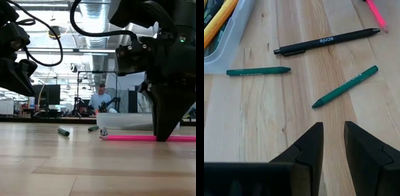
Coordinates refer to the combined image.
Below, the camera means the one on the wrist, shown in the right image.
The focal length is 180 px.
Query: Figure out if the end effector must move up or down in its own image frame to point at the black pen at (327, 39).
A: up
B: down
Result: A
Query: What is the forward (approach-axis) distance from the jaw tips to the black pen at (327, 39)?
A: 30.4cm
B: 7.6cm
C: 3.8cm
D: 15.2cm
Result: D
